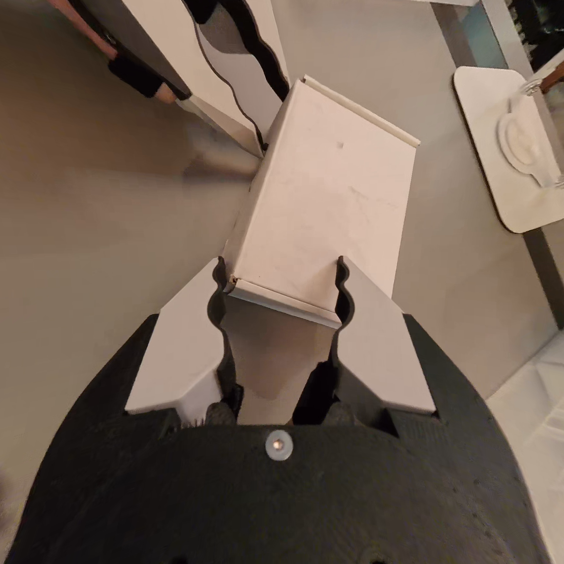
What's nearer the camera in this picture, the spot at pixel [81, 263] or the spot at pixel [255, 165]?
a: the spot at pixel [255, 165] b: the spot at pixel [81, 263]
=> b
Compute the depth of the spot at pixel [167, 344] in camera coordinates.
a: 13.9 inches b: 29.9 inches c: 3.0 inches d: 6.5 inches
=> c
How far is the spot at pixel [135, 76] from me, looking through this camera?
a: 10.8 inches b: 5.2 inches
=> b
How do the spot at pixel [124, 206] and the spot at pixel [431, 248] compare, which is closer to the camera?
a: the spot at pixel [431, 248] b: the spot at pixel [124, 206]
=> b
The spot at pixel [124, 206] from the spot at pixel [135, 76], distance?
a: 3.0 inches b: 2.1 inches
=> a
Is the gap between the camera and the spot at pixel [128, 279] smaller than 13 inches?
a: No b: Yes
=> b
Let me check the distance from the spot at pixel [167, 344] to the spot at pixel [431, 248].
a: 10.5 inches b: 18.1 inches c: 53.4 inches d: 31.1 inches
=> a
